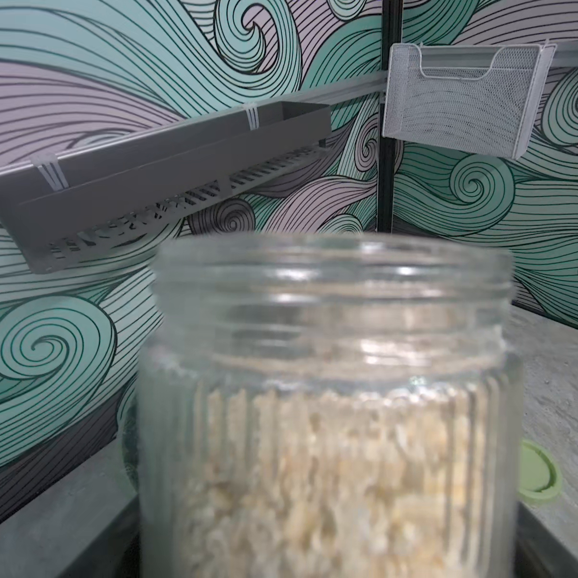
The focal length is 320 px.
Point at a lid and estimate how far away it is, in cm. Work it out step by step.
Location: (540, 472)
Edge pixels: (539, 504), (542, 447)
Apparent size = sqrt((542 - 539)^2 + (504 - 447)^2) = 57 px
True size ≈ 7.1 cm
Distance from the camera = focal length * true size / apparent size = 320 * 7.1 / 57 = 39.9 cm
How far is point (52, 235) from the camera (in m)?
0.283
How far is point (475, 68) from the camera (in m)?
0.536
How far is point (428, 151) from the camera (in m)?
0.741
